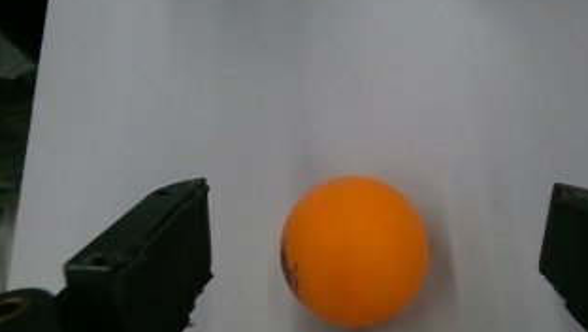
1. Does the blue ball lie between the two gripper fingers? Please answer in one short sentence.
A ball lies between the two fingers, but it is orange rather than blue.
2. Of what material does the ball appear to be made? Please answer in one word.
Plastic
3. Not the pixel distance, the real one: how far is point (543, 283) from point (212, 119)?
approx. 12.6 centimetres
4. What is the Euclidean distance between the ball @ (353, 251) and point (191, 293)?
approx. 3.8 centimetres
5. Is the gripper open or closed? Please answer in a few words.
The gripper is open.
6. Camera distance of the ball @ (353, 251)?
approx. 9.9 centimetres
